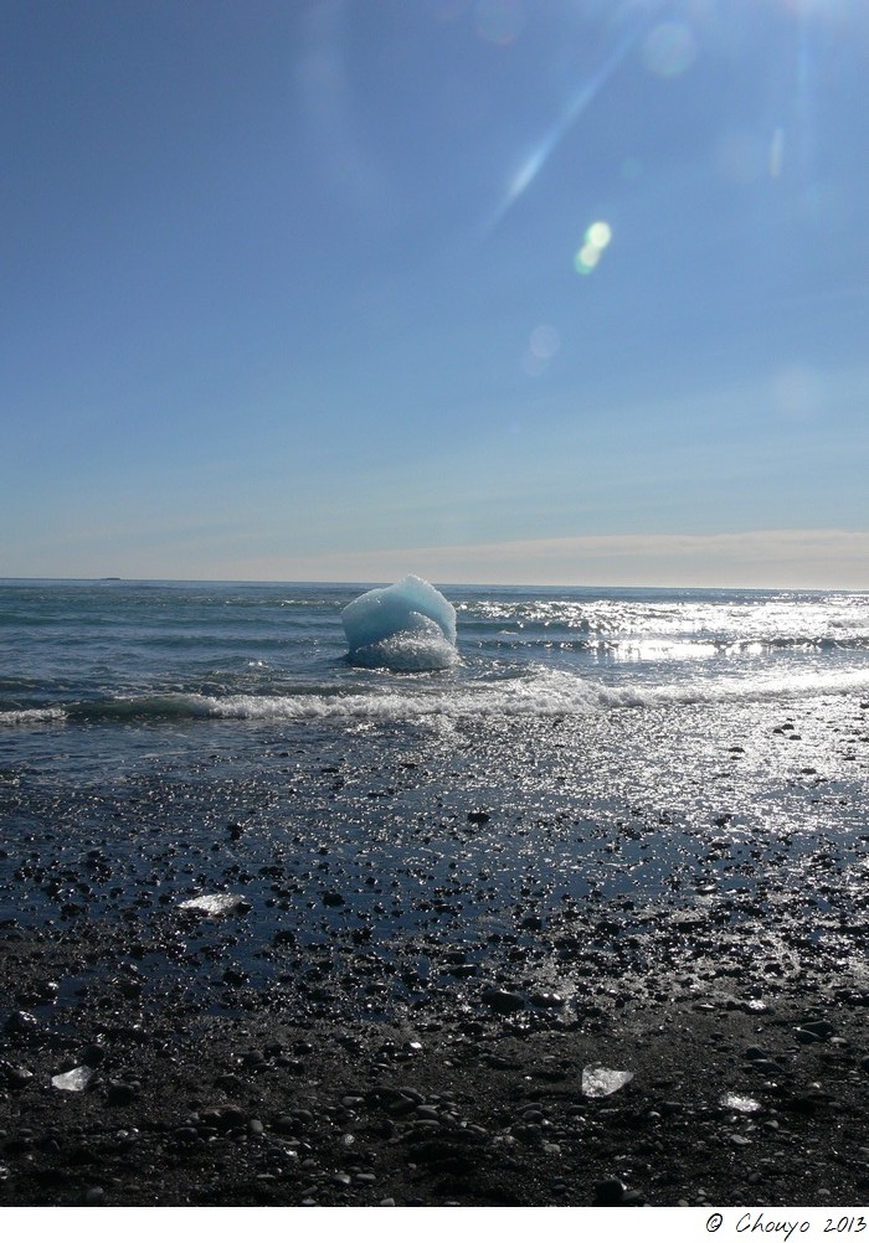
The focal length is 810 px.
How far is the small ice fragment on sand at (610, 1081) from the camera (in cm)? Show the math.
Edge pixels: (581, 1080), (631, 1080)
Real span ≈ 26.7 cm
Span in pixels = 631 − 581 = 50 px
Distance = focal length × real span ÷ span in pixels = 810 × 26.7 ÷ 50 = 432.5 cm
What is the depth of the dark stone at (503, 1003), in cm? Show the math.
Edge pixels: (481, 997), (524, 1007)
Real span ≈ 28.1 cm
Span in pixels = √((524 − 481)² + (1007 − 997)²) = 44 px
Distance = focal length × real span ÷ span in pixels = 810 × 28.1 ÷ 44 = 517.3 cm
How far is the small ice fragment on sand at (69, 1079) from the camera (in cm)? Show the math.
Edge pixels: (51, 1087), (91, 1072)
Real span ≈ 22.5 cm
Span in pixels = √((91 − 51)² + (1087 − 1072)²) = 43 px
Distance = focal length × real span ÷ span in pixels = 810 × 22.5 ÷ 43 = 423.8 cm
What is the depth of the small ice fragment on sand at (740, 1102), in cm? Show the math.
Edge pixels: (721, 1098), (760, 1109)
Real span ≈ 20.1 cm
Span in pixels = √((760 − 721)² + (1109 − 1098)²) = 41 px
Distance = focal length × real span ÷ span in pixels = 810 × 20.1 ÷ 41 = 397.1 cm
